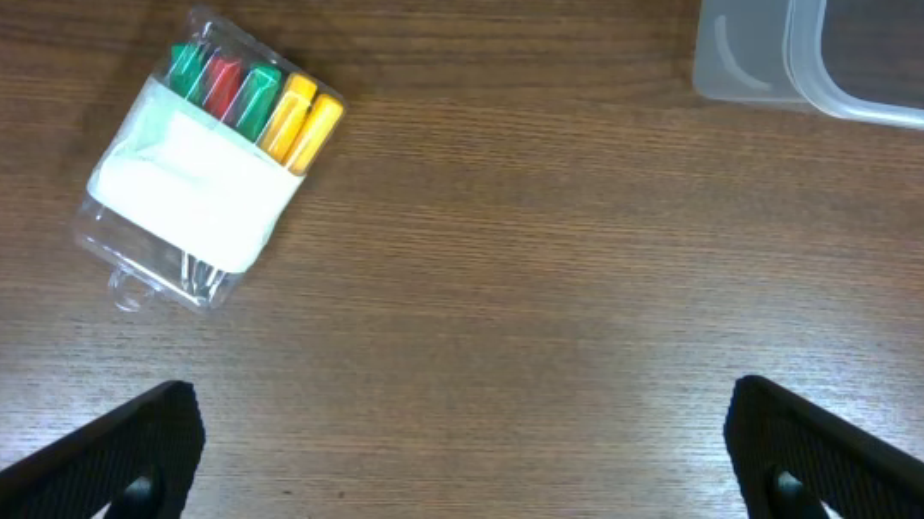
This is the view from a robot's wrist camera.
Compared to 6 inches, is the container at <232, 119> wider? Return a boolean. false
